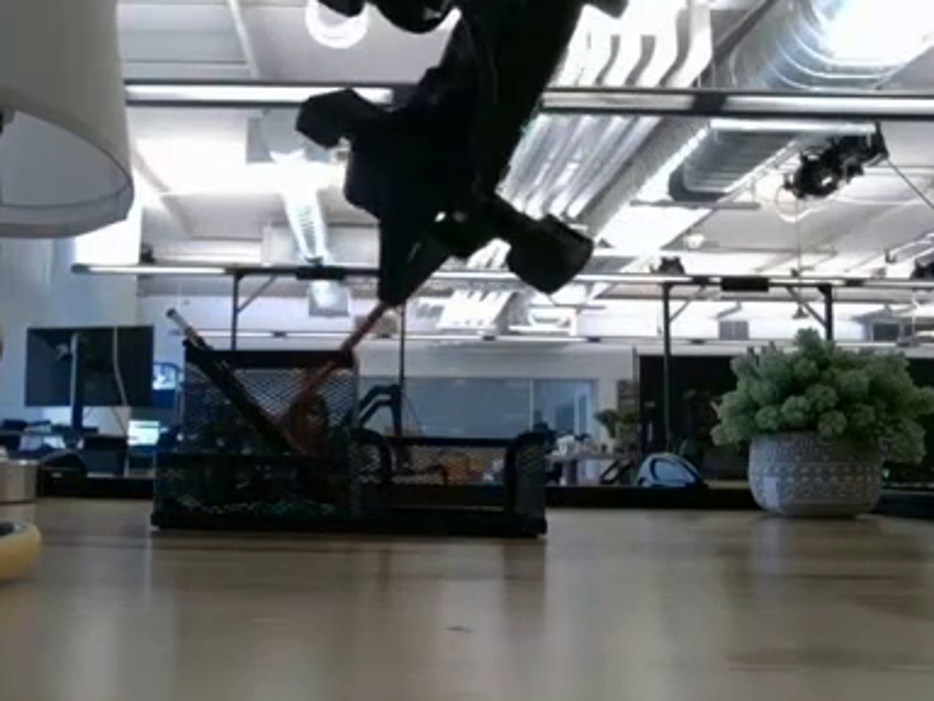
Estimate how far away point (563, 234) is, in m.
0.424
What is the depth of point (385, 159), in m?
0.382
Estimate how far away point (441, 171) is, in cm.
38.3
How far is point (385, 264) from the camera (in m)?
0.487
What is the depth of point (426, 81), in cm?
40.6
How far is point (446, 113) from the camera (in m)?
0.406
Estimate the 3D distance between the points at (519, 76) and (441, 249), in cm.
9.9
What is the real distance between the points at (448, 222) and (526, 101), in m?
0.079
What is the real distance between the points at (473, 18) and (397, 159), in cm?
7.8
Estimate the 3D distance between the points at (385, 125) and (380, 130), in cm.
0.5
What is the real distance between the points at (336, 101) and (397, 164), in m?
0.097
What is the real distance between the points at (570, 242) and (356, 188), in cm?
11.8
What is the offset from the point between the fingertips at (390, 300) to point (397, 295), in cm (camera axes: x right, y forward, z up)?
0.4, -1.2, 0.2
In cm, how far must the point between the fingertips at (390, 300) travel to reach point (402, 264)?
2.6
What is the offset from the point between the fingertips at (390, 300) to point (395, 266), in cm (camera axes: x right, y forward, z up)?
0.2, -2.2, 1.8
